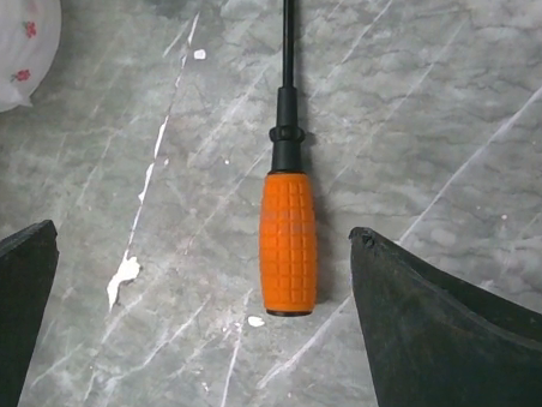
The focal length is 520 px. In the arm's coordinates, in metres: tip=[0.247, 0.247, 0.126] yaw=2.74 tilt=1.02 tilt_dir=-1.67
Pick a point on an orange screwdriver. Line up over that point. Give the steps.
Orange screwdriver: pixel (289, 233)
Spot straight below the gripper: (301, 227)
Offset right in the picture ≈ -0.005 m
Offset up in the picture ≈ -0.003 m
Picture right, in the arm's axes = (cos(yaw), sin(yaw)) = (cos(2.74), sin(2.74)) = (-0.920, 0.391)
Picture up, in the arm's axes = (-sin(yaw), cos(yaw)) = (-0.391, -0.920)
Move = offset right × picture right + offset up × picture up = -0.005 × (-0.920, 0.391) + (-0.003) × (-0.391, -0.920) = (0.006, 0.001) m
New position = tip + move = (0.247, 0.247) + (0.006, 0.001) = (0.253, 0.248) m
Distance to move = √(0.006² + 0.001²) = 0.006 m
Lined up before moving (within 0.02 m)? 0.006 < 0.02, so yes
